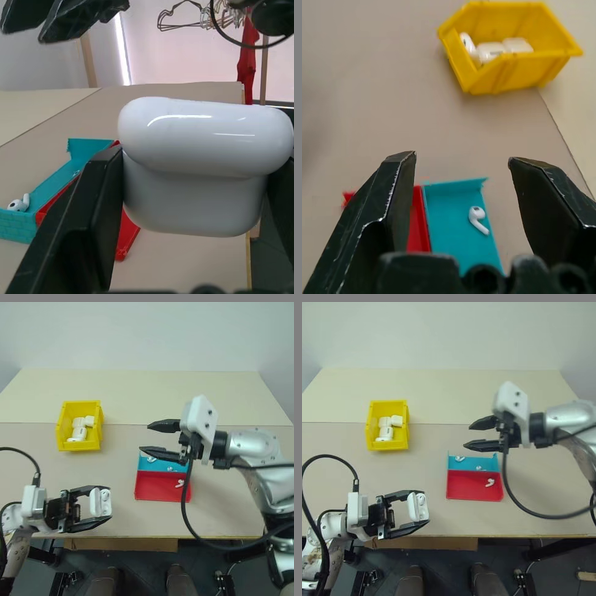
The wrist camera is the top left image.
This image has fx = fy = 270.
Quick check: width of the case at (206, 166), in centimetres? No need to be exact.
5 centimetres

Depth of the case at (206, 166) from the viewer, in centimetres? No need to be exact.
8 centimetres

